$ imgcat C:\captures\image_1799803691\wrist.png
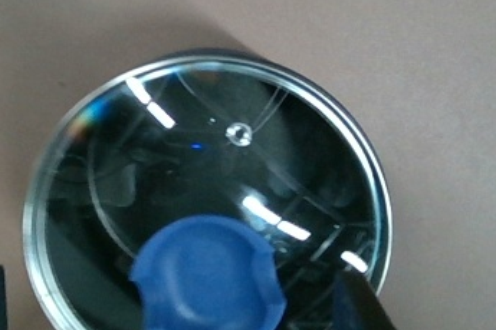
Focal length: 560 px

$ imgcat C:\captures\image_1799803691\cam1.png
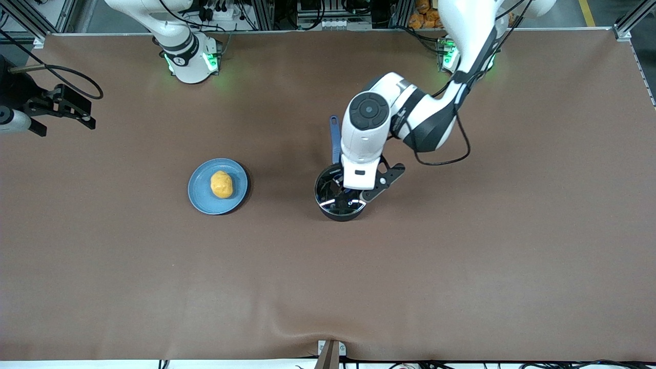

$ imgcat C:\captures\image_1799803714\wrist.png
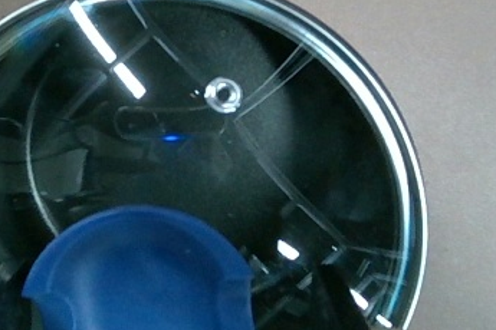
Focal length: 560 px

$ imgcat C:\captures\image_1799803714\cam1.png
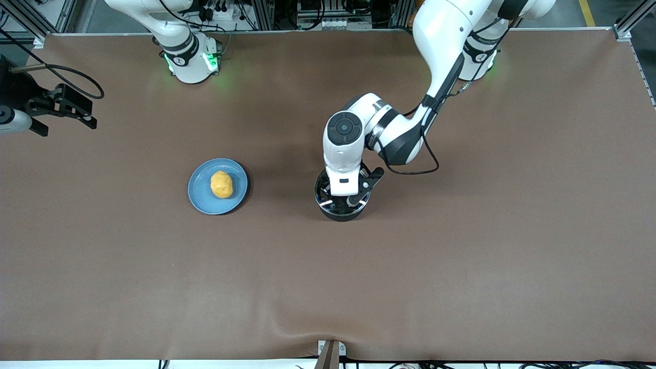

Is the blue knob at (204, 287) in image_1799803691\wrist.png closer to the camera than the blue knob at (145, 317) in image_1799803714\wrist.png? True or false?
False.
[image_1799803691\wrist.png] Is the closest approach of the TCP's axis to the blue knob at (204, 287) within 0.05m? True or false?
True.
